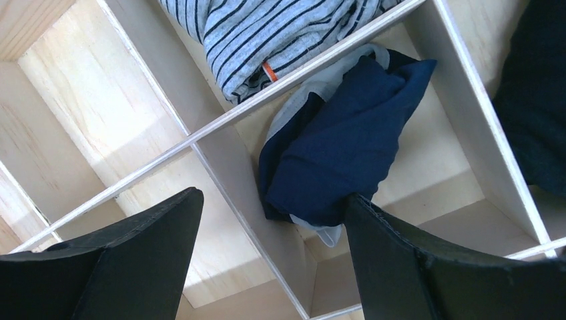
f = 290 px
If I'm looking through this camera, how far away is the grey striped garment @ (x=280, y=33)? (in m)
About 0.113 m.
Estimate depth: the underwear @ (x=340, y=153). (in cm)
About 12.5 cm.
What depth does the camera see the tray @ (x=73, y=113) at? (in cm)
About 19.2 cm.
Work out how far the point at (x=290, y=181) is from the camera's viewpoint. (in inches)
About 5.3 in.
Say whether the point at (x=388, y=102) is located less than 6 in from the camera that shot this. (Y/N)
Y.
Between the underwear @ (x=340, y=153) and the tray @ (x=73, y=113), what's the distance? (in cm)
About 18.1 cm.
